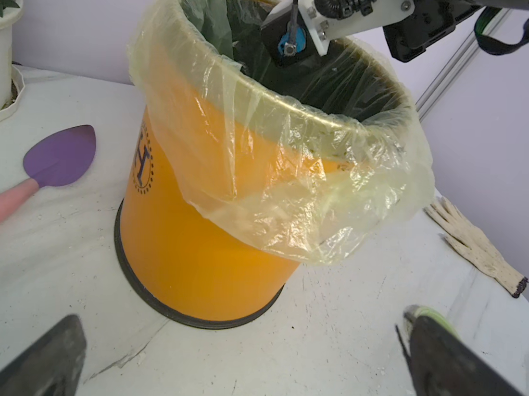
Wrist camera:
Gripper's leading side when heading for the trowel, camera view: right or left?
[A] left
[B] right
[A]
Would at least one of these be false in the camera view: 'the trowel is right of the gripper', 'the gripper is left of the trowel'?
[A] yes
[B] no
[A]
